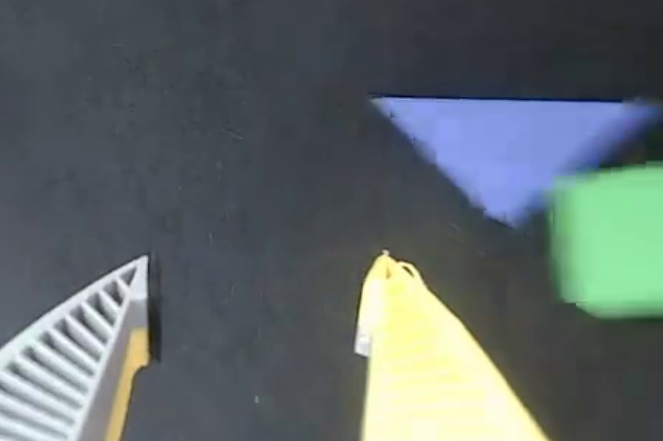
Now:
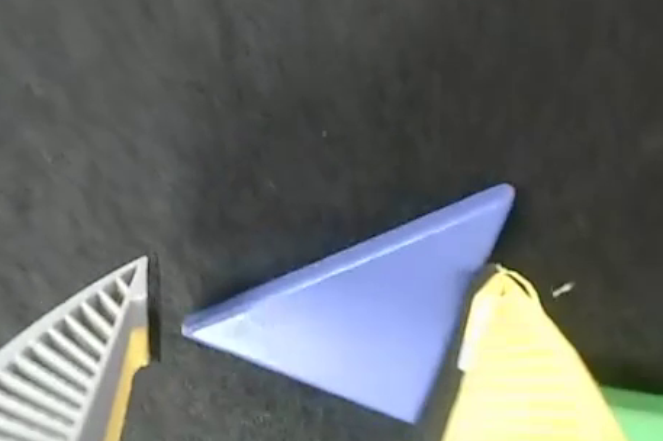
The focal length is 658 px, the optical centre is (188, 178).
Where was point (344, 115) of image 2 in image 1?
[509, 2]
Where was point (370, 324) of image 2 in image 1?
[500, 145]
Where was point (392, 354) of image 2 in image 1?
[510, 169]
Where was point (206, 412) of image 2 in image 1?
[359, 204]
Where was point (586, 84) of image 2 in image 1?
out of view
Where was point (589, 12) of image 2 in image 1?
out of view
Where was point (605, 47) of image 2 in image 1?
out of view
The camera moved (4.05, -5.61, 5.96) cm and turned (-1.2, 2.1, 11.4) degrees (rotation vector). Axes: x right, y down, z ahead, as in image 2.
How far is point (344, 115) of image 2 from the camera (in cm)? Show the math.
Match in image 1: (509, 2)
Lens distortion: small
Without the rotation = (509, 2) rotated by (1.2, -2.1, -11.4) degrees = (440, -67)
Disparity in y = -67 − 115 = -182 px
Pixels from centre = -67 − 178 = -245 px
Depth = (focal length × move down − pixels from centre × move ahead) / disparity = (658 × (-5.61) − (-245) × 5.96) / (-182) = (-3691.38 − (-1460.2)) / (-182) = -2231.18 / (-182) = 12.3 cm
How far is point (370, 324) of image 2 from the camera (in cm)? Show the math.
Match in image 1: (500, 145)
Lens distortion: small
Without the rotation = (500, 145) rotated by (1.2, -2.1, -11.4) degrees = (458, 74)
Disparity in y = 74 − 324 = -250 px
Pixels from centre = 74 − 178 = -104 px
Depth = (focal length × move down − pixels from centre × move ahead) / disparity = (658 × (-5.61) − (-104) × 5.96) / (-250) = (-3691.38 − (-619.84)) / (-250) = -3071.54 / (-250) = 12.3 cm
